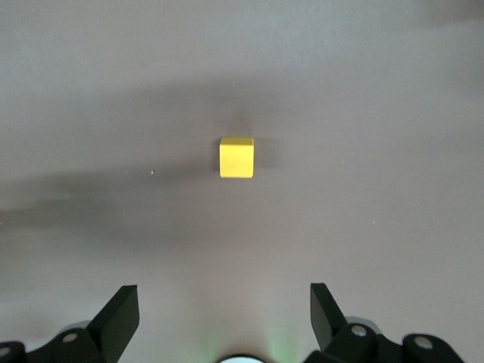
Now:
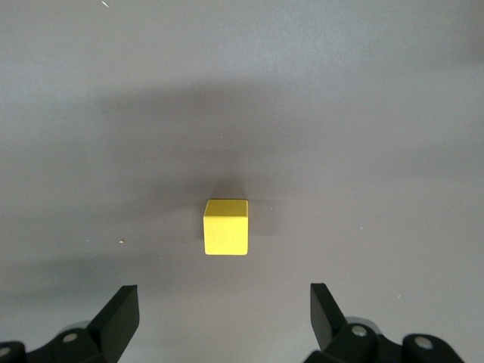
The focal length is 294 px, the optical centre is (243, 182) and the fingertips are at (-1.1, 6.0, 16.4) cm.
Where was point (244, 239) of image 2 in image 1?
[250, 164]
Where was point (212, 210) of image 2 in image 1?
[226, 141]
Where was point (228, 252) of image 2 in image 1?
[237, 175]
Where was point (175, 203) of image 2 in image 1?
[196, 139]
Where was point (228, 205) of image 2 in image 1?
[238, 139]
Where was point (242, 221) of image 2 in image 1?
[249, 149]
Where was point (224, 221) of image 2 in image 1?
[235, 148]
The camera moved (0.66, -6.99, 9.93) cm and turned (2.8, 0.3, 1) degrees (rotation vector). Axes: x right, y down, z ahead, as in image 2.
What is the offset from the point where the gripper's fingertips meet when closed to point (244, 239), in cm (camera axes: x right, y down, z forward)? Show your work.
Same point in image 1: (250, 164)
Lens distortion: small
Without the rotation = (250, 164) rotated by (-2.8, -0.3, -1) degrees = (248, 178)
Shift in y = 178 - 239 = -61 px
Pixels from centre = 178 - 182 = -4 px
Depth = (focal length * move down - pixels from centre * move ahead) / shift = (294 * (-6.99) - (-4) * 9.93) / (-61) = (-2055.06 - (-39.72)) / (-61) = -2015.34 / (-61) = 33.0 cm
Right of the camera = (x - centre x) * depth / focal length = (244 - 243) * 33.0 / 294 = 0.1 cm
Down from the camera = (y - centre y) * depth / focal length = (239 - 182) * 33.0 / 294 = 6.4 cm
Offset = (right, down, depth) - fingertips = (0.1, 6.4, 33.0) - (-1.1, 6.0, 16.4) = (1.2, 0.4, 16.6) cm
Would closing now pinch that exact spot? no
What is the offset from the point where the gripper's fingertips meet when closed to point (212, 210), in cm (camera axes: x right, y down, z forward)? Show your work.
Same point in image 1: (226, 141)
Lens distortion: small
Without the rotation = (226, 141) rotated by (-2.8, -0.3, -1) degrees = (224, 156)
Shift in y = 156 - 210 = -54 px
Pixels from centre = 156 - 182 = -26 px
Depth = (focal length * move down - pixels from centre * move ahead) / shift = (294 * (-6.99) - (-26) * 9.93) / (-54) = (-2055.06 - (-258.18)) / (-54) = -1796.88 / (-54) = 33.3 cm
Right of the camera = (x - centre x) * depth / focal length = (212 - 243) * 33.3 / 294 = -3.5 cm
Down from the camera = (y - centre y) * depth / focal length = (210 - 182) * 33.3 / 294 = 3.2 cm
Offset = (right, down, depth) - fingertips = (-3.5, 3.2, 33.3) - (-1.1, 6.0, 16.4) = (-2.4, -2.8, 16.9) cm
Would closing now pinch that exact spot? no
